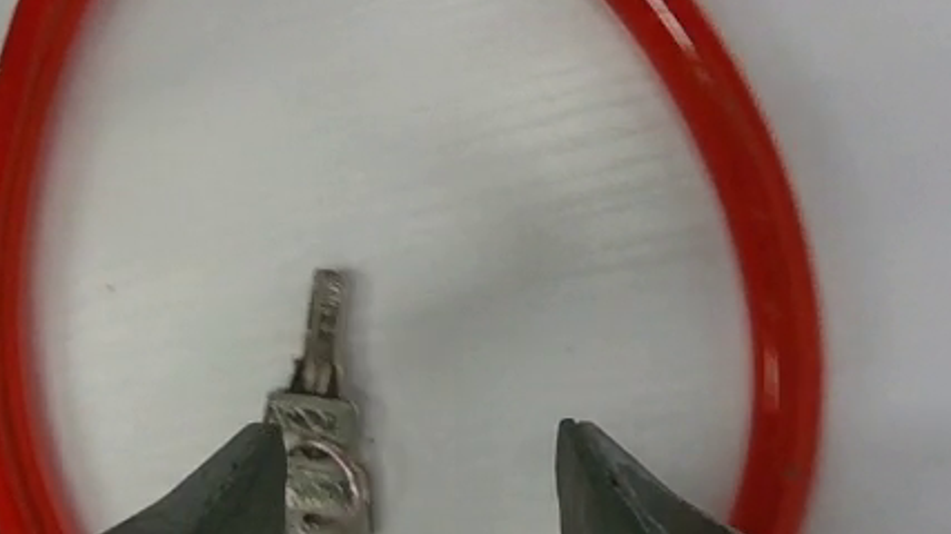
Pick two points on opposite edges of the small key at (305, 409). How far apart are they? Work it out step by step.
Physical size ≈ 1.8 cm
Edge pixels: (265, 415), (354, 404)
Size in pixels = √((354 − 265)² + (415 − 404)²) = 90 px
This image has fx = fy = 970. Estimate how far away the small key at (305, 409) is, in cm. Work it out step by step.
Depth = focal length × physical size / size in pixels = 970 × 1.8 / 90 = 19.4 cm
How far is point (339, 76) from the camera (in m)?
0.195
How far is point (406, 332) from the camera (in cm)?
19.1
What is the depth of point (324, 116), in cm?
19.6
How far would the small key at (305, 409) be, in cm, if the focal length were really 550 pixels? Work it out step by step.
Depth = focal length × physical size / size in pixels = 550 × 1.8 / 90 = 11.0 cm
